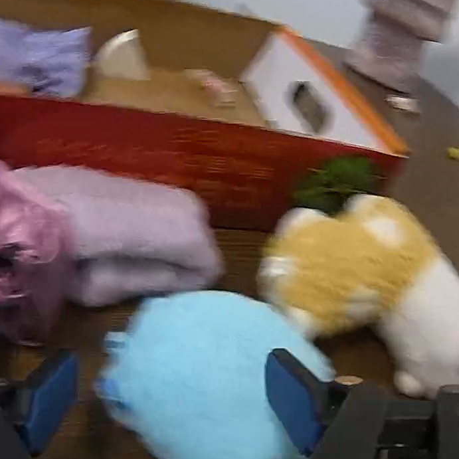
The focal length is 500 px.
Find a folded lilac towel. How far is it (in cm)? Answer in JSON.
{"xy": [136, 233], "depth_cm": 21.2}
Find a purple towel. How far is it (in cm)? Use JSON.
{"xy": [3, 50], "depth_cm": 32.8}
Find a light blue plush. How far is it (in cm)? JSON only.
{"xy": [209, 392], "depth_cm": 15.8}
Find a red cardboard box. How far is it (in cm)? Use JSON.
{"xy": [56, 140], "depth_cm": 22.4}
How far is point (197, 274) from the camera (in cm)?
23.4
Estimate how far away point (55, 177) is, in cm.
21.7
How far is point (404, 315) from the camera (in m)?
0.223
